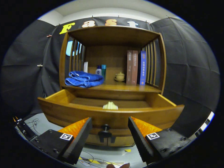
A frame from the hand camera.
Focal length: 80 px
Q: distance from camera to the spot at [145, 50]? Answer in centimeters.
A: 53.0 cm
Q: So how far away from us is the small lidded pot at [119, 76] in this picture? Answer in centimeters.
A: 57.7 cm
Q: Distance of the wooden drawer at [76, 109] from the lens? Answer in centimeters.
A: 15.7 cm
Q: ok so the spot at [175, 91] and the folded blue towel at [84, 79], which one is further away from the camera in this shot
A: the spot at [175, 91]
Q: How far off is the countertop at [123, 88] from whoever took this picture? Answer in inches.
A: 14.6 in
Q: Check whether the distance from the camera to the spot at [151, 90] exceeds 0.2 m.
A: yep
